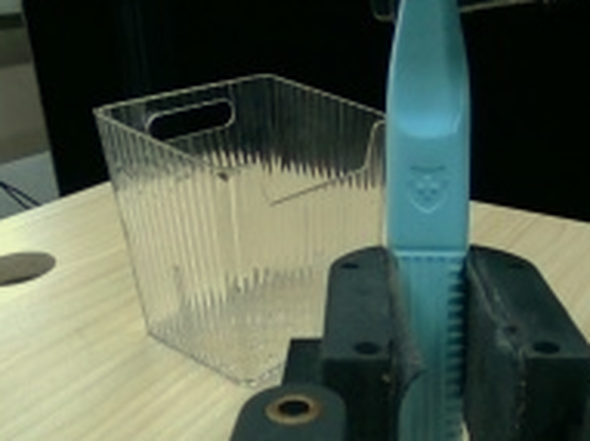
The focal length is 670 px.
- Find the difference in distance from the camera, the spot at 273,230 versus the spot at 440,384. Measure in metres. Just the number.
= 0.193
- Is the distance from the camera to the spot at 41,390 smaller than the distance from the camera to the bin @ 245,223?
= no
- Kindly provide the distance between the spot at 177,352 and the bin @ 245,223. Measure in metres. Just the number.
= 0.099
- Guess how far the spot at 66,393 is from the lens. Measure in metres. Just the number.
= 0.308
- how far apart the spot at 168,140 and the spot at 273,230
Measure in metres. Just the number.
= 0.091
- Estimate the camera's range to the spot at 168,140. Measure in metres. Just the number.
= 0.341
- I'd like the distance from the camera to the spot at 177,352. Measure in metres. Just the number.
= 0.334
